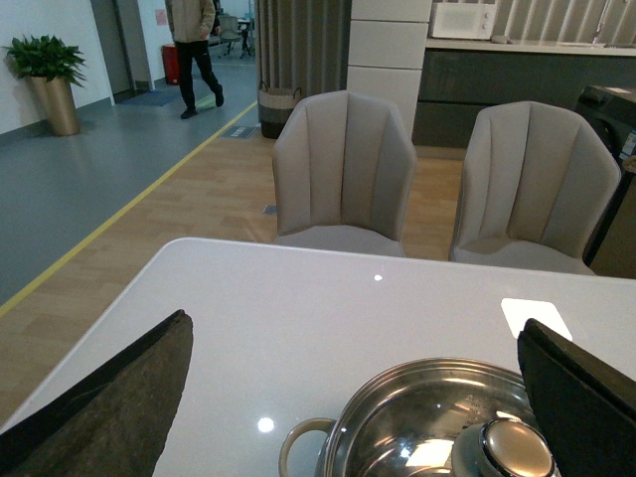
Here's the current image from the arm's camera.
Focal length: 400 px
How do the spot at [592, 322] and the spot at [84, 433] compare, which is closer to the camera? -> The spot at [84, 433] is closer to the camera.
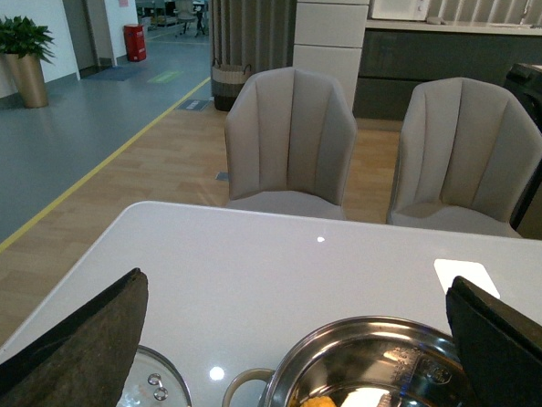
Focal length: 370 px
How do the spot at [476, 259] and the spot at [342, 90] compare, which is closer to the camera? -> The spot at [476, 259] is closer to the camera.
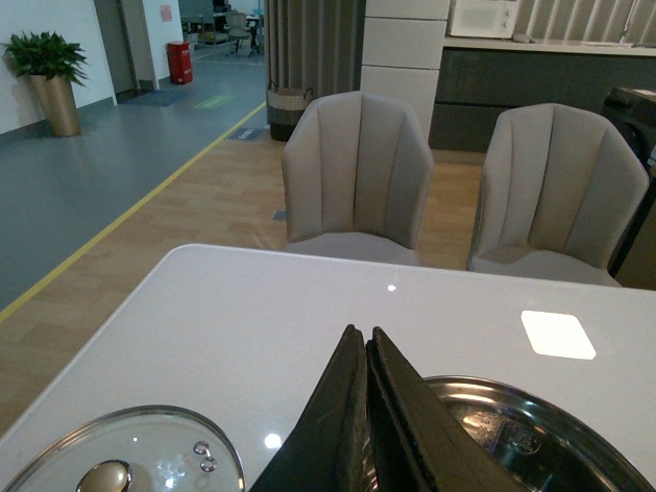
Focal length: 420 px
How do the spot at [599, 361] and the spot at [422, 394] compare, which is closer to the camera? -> The spot at [422, 394] is closer to the camera.
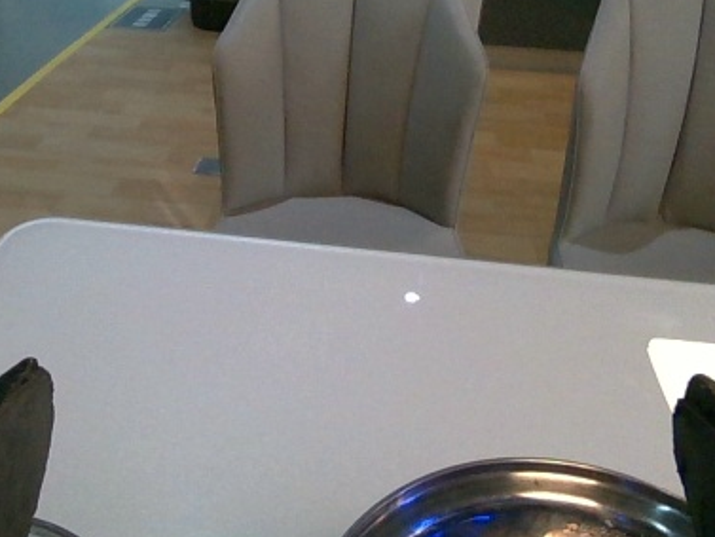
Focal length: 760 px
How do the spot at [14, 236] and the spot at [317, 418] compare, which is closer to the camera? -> The spot at [317, 418] is closer to the camera.
